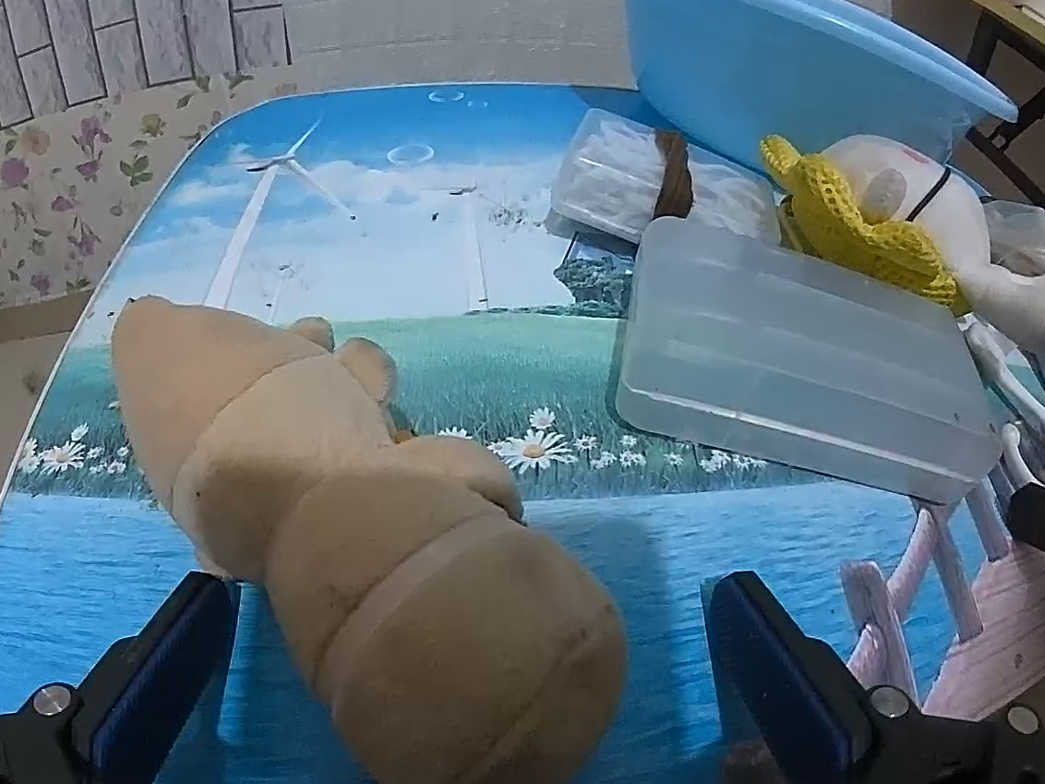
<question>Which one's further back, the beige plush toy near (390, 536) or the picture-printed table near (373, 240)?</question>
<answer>picture-printed table</answer>
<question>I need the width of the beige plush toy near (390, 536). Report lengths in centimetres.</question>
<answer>4.4</answer>
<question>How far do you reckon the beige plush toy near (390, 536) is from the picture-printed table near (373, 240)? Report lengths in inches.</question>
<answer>5.5</answer>
